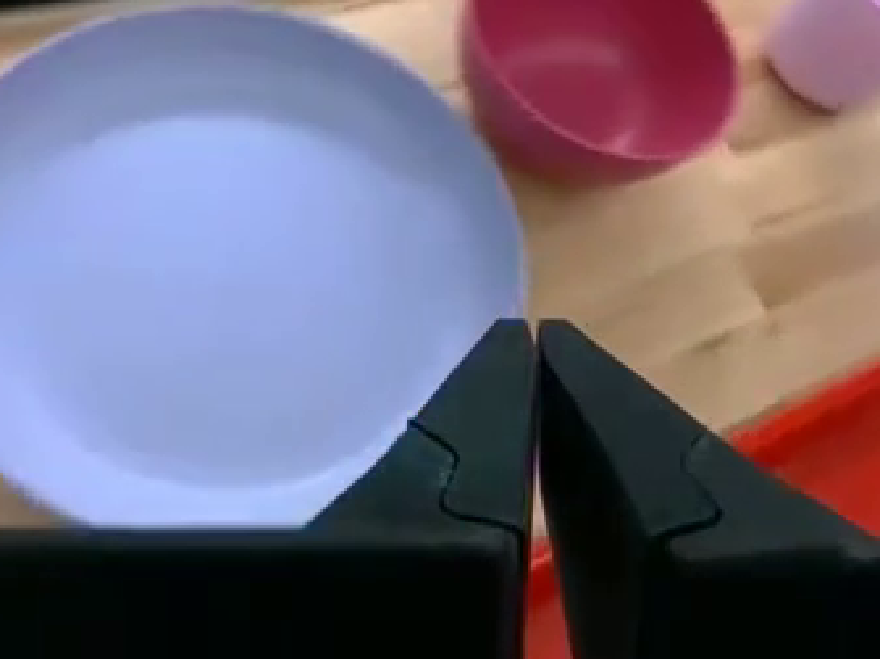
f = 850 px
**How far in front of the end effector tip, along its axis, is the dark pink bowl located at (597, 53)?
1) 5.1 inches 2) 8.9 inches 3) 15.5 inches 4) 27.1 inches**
3)

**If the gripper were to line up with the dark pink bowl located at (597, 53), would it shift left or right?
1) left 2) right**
2)

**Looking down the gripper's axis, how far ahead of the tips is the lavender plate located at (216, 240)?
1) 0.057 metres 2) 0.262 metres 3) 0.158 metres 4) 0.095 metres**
2)

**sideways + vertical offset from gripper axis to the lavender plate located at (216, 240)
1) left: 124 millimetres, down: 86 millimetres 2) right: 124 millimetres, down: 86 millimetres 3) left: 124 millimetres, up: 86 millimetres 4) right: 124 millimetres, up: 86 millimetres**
1)

